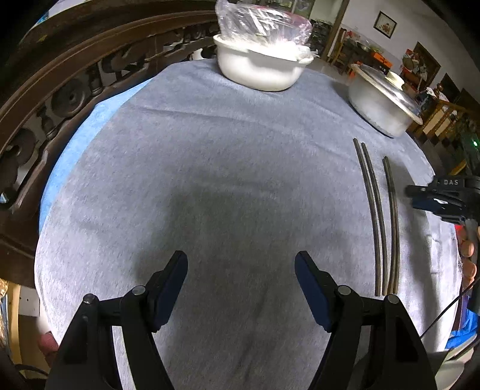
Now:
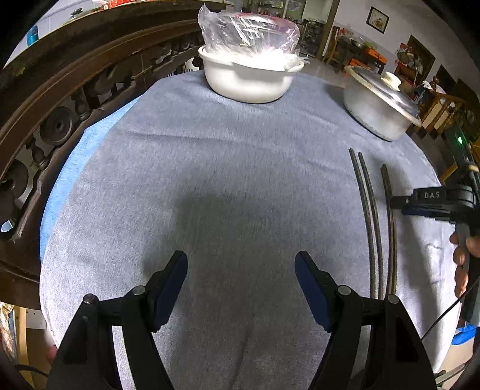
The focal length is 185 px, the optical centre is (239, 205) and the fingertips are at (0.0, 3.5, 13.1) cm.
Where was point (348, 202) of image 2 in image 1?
[353, 185]
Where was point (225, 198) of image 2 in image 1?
[237, 169]
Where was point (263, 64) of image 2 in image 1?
[277, 53]
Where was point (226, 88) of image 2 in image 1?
[239, 73]
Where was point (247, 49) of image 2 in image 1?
[262, 39]
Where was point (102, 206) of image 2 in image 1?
[111, 173]
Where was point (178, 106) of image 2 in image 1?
[191, 87]
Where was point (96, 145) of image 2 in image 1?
[108, 118]
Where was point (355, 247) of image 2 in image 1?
[360, 227]
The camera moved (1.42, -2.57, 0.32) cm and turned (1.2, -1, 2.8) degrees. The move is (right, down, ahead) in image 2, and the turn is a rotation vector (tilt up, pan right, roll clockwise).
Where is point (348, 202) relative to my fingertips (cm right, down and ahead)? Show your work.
In image 1: (353, 185)
Lens distortion: too large to triangulate
Depth by eye ≈ 19.9 cm
Right of the camera ≈ 13.4 cm
Down from the camera ≈ -0.4 cm
From the fingertips = (right, down, depth) - fingertips = (13.4, -0.4, 19.9) - (0.0, 3.5, 13.1) = (13.4, -3.9, 6.8) cm
Would the fingertips close on that exact spot? no
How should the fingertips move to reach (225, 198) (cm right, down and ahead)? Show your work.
In image 1: (237, 169)
Lens distortion: small
With the camera's turn undone = (237, 169) rotated by (-1.2, 1, -2.8) degrees = (239, 173)
Disparity in y = 173 - 198 = -25 px
Pixels from centre = 173 - 205 = -32 px
Depth = (focal length * move down - pixels from centre * move ahead) / disparity = (185 * (-2.57) - (-32) * 0.32) / (-25) = (-475.45 - (-10.24)) / (-25) = -465.21 / (-25) = 18.6 cm
Right of the camera = (x - centre x) * depth / focal length = (225 - 239) * 18.6 / 185 = -1.4 cm
Down from the camera = (y - centre y) * depth / focal length = (198 - 205) * 18.6 / 185 = -0.7 cm
From the fingertips = (right, down, depth) - fingertips = (-1.4, -0.7, 18.6) - (0.0, 3.5, 13.1) = (-1.4, -4.2, 5.5) cm
Would the fingertips close on that exact spot? no
